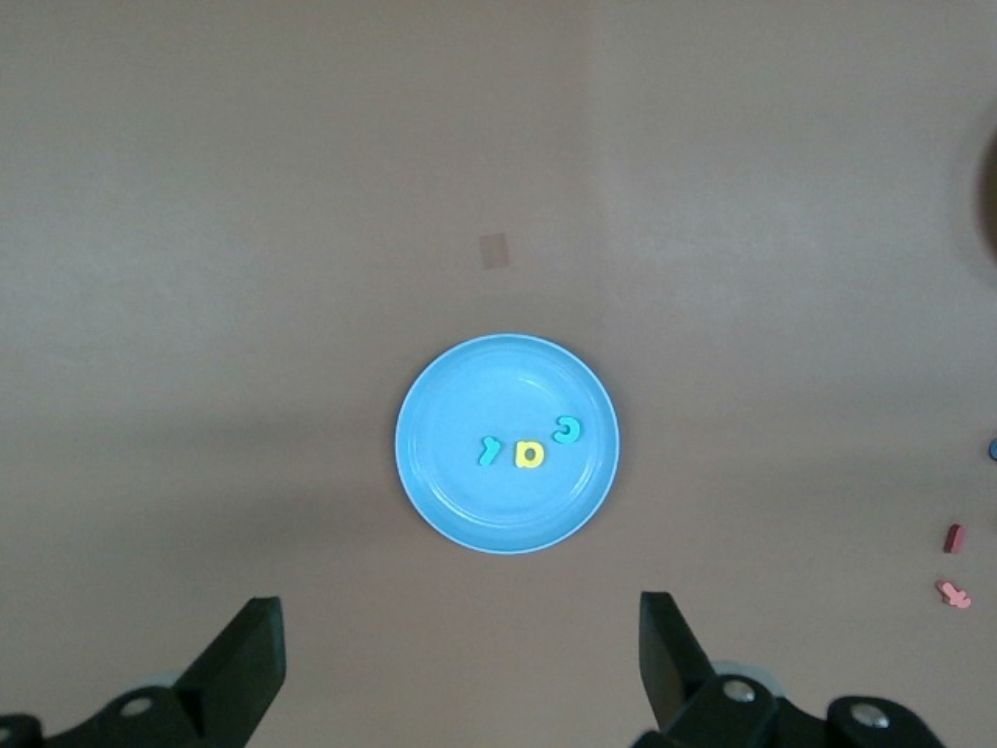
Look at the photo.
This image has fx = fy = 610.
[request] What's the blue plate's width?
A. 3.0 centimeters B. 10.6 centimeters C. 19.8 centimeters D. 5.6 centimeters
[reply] C.
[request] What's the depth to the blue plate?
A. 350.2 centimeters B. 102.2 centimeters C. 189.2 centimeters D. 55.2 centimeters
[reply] D.
